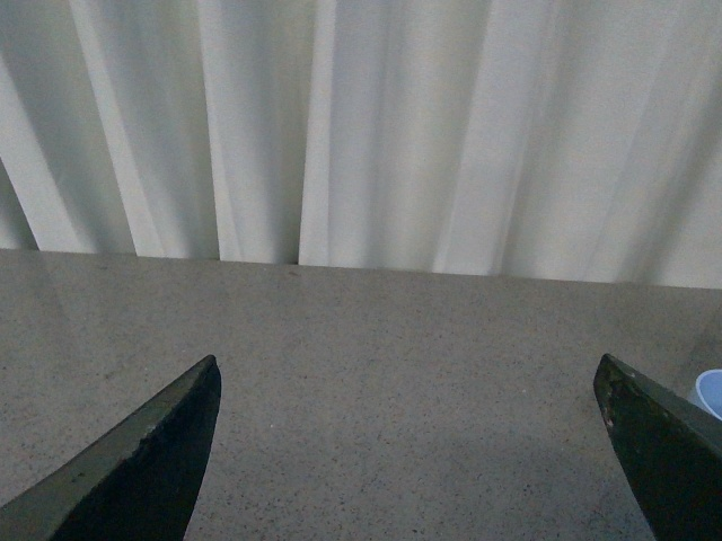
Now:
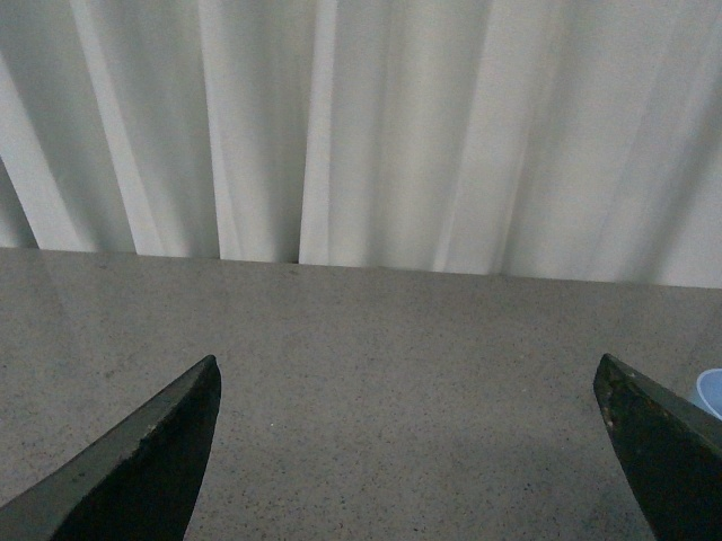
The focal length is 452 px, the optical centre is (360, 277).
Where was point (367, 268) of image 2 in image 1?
[366, 269]
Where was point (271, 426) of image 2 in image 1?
[270, 427]
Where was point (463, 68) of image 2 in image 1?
[462, 69]
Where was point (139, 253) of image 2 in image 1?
[139, 254]
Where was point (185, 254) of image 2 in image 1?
[185, 255]
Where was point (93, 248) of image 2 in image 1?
[92, 249]
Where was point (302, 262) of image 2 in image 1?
[302, 263]
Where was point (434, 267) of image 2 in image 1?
[434, 268]
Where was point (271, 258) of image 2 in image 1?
[271, 259]
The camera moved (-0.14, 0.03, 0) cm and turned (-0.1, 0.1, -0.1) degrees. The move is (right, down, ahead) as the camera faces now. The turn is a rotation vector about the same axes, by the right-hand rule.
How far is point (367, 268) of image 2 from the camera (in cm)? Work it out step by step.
Same point in image 1: (366, 269)
Lens distortion: small
Without the rotation = (366, 269) rotated by (0.1, -0.1, 0.1) degrees = (365, 268)
Shift in x = 365 - 367 = -2 px, too small to triangulate
Depth ~ 68.3 cm
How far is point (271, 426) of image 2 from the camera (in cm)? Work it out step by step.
Same point in image 1: (270, 427)
Lens distortion: small
Without the rotation = (270, 427) rotated by (0.1, -0.1, 0.1) degrees = (269, 426)
Shift in x = 269 - 271 = -2 px, too small to triangulate
Depth ~ 42.2 cm
